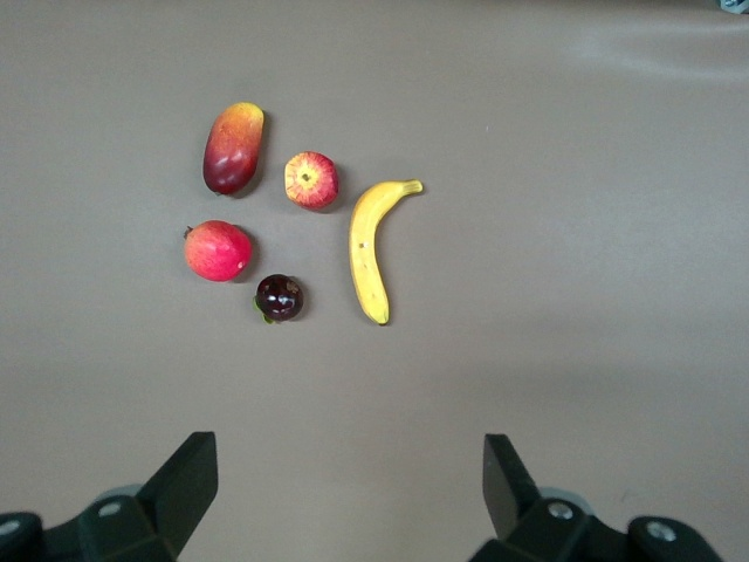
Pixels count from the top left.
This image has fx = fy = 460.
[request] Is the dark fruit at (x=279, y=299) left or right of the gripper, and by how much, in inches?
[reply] 4.5 in to the left
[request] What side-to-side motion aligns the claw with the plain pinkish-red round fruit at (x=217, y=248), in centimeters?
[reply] 18.8 cm to the left
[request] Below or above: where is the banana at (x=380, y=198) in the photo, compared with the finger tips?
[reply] Above
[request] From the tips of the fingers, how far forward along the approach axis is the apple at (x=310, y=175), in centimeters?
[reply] 39.9 cm
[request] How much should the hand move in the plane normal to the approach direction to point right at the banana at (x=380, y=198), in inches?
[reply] 0.5 in to the right and 5.4 in up
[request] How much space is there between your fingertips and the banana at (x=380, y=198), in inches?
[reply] 17.5 in
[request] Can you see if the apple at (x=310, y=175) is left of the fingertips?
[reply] Yes
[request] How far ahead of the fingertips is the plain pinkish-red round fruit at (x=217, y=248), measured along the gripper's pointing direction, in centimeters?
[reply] 39.7 cm
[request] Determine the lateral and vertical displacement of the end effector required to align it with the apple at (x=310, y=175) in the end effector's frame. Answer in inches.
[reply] 2.8 in to the left and 6.4 in up
